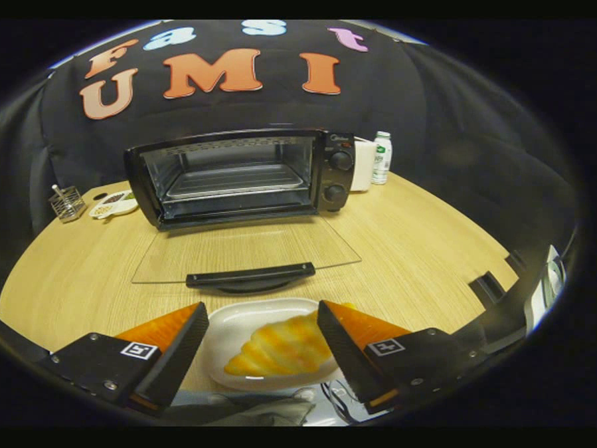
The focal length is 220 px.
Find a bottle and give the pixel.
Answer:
(380, 157)

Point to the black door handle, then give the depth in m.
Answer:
(250, 276), 0.213 m

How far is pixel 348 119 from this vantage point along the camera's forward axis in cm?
86.1

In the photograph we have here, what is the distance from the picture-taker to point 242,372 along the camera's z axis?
0.15 metres

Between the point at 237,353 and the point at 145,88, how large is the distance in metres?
1.06

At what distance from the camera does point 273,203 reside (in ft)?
1.23

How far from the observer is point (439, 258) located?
0.31 m

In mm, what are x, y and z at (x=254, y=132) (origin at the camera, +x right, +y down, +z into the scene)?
(-60, -155, 289)

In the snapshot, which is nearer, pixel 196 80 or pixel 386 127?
pixel 196 80

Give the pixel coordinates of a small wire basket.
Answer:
(66, 203)

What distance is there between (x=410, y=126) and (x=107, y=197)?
1.36 m

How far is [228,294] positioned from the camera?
24.1cm

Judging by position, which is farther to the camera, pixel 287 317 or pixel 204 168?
pixel 204 168

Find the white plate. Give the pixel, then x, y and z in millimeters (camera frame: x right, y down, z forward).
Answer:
(243, 320), at (-56, 119, 208)

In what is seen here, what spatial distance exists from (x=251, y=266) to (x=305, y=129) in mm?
247

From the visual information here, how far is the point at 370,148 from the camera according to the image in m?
0.48

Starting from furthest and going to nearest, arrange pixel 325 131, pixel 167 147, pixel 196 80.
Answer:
pixel 196 80 > pixel 325 131 > pixel 167 147

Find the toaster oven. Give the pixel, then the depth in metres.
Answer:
(239, 177), 0.415 metres

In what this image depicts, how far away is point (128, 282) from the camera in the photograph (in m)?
0.23

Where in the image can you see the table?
(415, 250)

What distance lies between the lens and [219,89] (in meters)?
0.67

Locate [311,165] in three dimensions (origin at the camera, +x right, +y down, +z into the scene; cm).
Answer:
(2.4, -10.8, 34.3)

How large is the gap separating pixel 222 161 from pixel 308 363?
50.4cm
